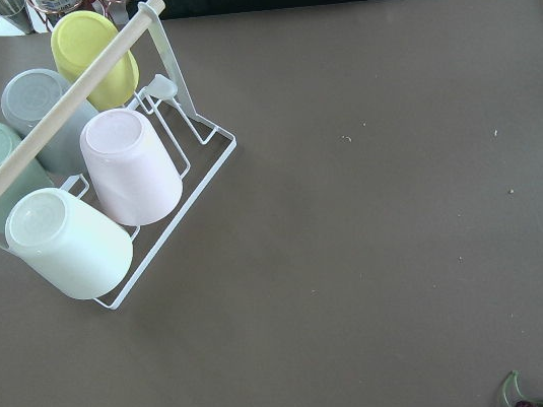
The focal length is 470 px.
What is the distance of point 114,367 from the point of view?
0.459 metres

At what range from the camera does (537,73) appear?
559 millimetres

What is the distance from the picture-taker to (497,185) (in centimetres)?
51.2

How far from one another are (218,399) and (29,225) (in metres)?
0.236

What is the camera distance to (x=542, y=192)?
0.507 meters

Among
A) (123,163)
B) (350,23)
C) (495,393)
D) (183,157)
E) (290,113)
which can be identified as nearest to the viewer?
(123,163)

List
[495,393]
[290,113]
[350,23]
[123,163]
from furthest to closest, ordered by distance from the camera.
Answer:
[350,23]
[290,113]
[495,393]
[123,163]

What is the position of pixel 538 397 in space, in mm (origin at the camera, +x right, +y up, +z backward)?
(250, -182, -435)

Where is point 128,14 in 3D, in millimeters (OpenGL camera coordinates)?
(-182, 240, -607)

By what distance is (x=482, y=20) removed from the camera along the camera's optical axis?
588 mm

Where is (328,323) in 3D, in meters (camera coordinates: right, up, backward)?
(0.057, -0.119, -0.467)

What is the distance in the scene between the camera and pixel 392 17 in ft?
1.951

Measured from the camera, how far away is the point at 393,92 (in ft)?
1.829

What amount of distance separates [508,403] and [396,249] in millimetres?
176

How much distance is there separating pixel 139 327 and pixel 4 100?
0.240 meters

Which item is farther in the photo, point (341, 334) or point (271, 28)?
point (271, 28)

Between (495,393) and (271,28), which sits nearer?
(495,393)

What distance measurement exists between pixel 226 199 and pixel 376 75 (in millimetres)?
232

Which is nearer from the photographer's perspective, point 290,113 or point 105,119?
point 105,119

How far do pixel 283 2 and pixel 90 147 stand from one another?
356 mm

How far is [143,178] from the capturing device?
380 millimetres

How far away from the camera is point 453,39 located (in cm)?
58.0

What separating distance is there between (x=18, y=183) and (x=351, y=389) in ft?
1.139
